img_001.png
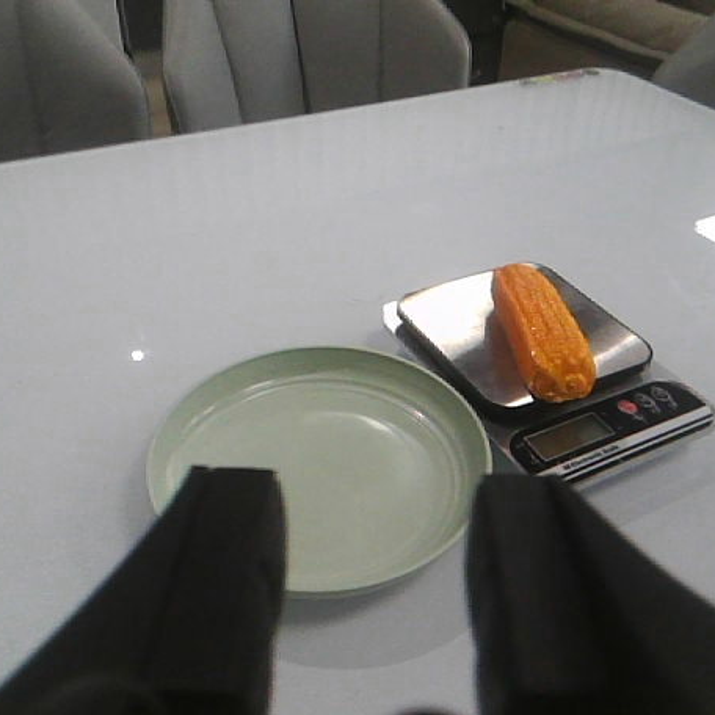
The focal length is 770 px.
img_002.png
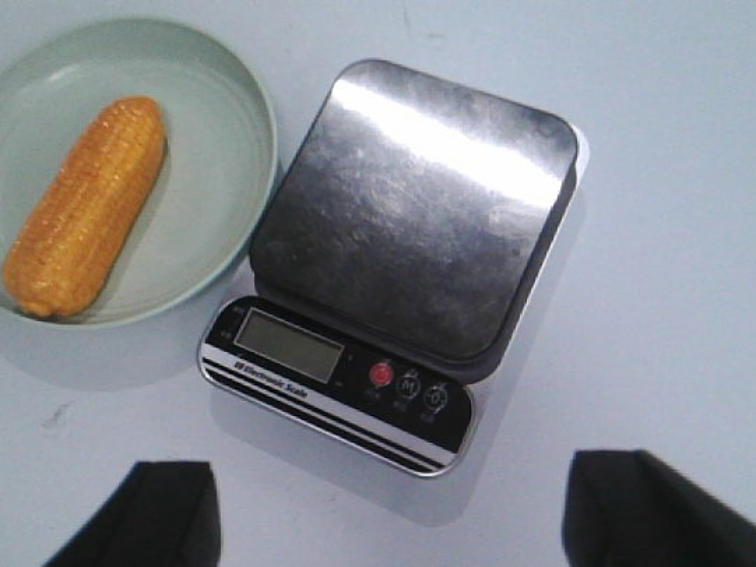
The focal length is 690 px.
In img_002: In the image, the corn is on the left.
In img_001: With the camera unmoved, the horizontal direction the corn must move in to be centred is left.
